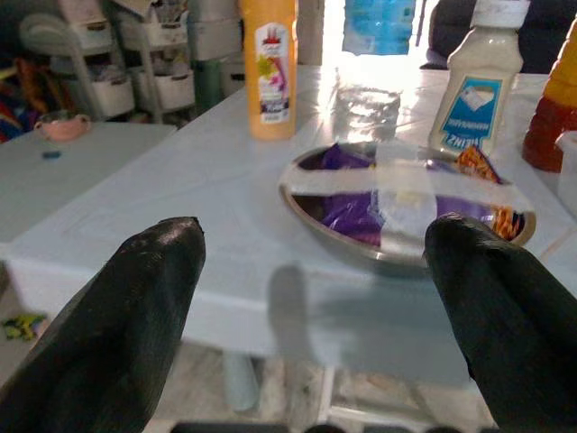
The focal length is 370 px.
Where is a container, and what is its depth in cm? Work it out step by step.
Location: (269, 20)
Opposite edges: (246, 69), (296, 69)
Size in pixels = 296 - 246 = 50 px
True size ≈ 5.2 cm
Distance = focal length × true size / size in pixels = 370 × 5.2 / 50 = 38.5 cm
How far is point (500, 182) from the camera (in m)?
0.26
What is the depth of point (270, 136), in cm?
41.8
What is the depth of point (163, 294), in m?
0.07
